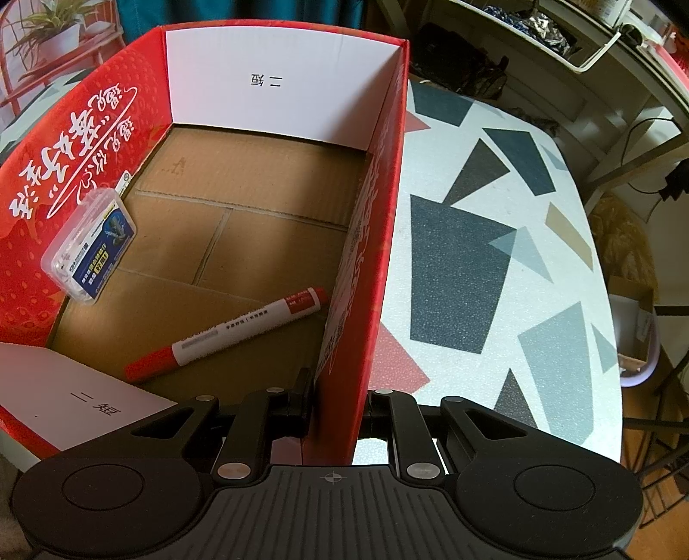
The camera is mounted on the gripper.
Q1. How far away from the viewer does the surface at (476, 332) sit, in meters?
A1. ~0.224 meters

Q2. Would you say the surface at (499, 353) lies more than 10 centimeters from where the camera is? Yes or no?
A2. yes

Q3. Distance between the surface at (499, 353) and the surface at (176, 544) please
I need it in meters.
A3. ~0.239 meters

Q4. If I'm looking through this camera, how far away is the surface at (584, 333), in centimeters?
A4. ~23.9 centimeters

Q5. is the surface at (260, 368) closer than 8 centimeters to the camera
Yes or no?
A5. no

